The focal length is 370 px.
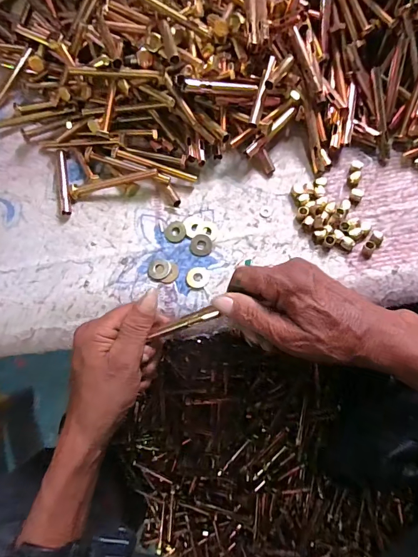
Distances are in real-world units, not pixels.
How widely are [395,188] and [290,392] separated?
1.279ft

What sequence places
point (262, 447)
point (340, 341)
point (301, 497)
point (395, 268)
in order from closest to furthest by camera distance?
point (340, 341)
point (395, 268)
point (262, 447)
point (301, 497)

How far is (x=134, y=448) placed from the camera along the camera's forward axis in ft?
2.459

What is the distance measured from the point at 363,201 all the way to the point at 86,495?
1.335 feet

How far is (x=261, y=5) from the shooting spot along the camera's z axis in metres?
0.412

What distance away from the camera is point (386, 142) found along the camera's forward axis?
0.425 metres

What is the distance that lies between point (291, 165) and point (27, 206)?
0.319m

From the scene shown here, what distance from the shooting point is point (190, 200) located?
43.2cm

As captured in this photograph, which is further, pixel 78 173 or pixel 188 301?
pixel 78 173

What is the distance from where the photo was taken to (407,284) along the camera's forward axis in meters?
0.379

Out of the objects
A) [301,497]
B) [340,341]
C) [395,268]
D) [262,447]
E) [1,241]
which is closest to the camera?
[340,341]

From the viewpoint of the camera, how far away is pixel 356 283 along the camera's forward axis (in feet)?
1.253

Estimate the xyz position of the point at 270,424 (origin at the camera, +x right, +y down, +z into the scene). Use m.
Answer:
(0.105, 0.252, 0.631)

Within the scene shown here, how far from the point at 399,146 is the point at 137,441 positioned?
70.7 cm

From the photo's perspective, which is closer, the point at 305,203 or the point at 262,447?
the point at 305,203

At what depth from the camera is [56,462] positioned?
0.950ft

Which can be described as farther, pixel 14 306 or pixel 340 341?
pixel 14 306

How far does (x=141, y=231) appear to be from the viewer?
0.422m

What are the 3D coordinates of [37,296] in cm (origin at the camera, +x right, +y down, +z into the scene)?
(-18.7, 1.9, 39.7)

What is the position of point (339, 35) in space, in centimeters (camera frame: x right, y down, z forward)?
(15.4, -28.6, 43.0)

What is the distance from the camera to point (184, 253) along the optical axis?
410 mm

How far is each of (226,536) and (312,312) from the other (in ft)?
2.166

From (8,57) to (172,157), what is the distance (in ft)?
0.828
